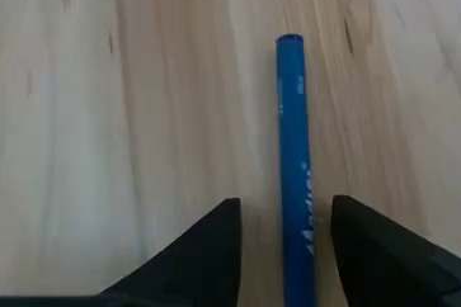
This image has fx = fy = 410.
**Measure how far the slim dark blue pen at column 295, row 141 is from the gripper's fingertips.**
2.1 centimetres

